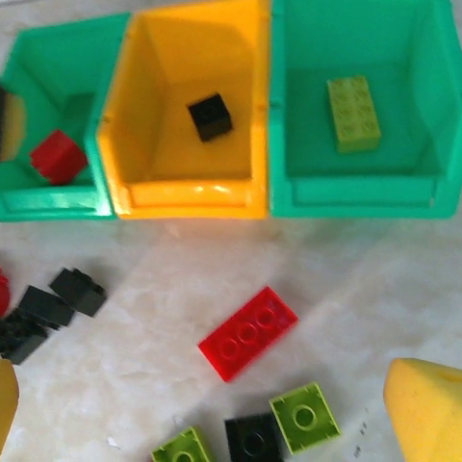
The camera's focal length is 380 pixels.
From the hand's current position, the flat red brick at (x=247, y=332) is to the right.
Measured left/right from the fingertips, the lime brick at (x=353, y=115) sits 0.124 m right.
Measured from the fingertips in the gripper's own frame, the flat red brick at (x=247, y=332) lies 0.033 m right, 0.100 m down and 0.135 m forward.
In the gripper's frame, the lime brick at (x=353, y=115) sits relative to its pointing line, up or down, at 0.028 m up.
